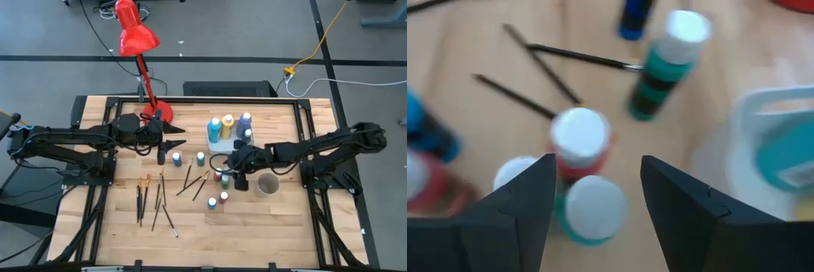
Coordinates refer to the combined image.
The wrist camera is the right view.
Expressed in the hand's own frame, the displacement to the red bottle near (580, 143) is 0.010 meters left, 0.012 meters up and 0.012 meters forward.
